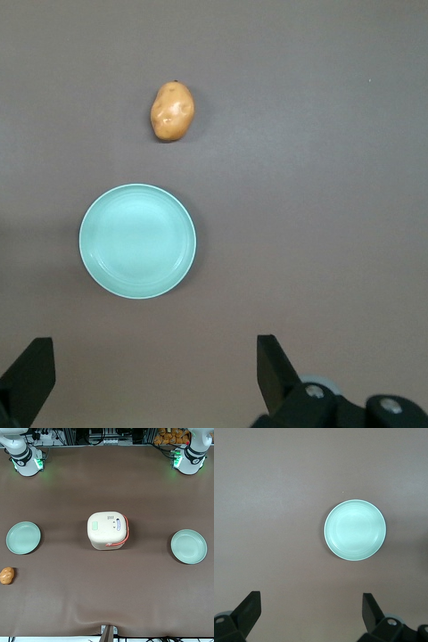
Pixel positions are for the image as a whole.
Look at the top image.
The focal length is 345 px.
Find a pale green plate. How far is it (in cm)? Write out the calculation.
Pixel: (138, 241)
Endpoints: (79, 241), (196, 241)
Span in pixels = 196 − 79 = 117 px
Actual span ≈ 19.9 cm
Depth = focal length × actual span / span in pixels = 345 × 19.9 / 117 = 58.7 cm
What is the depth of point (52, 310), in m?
0.617
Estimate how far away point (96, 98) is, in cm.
57.6
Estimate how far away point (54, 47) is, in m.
0.567
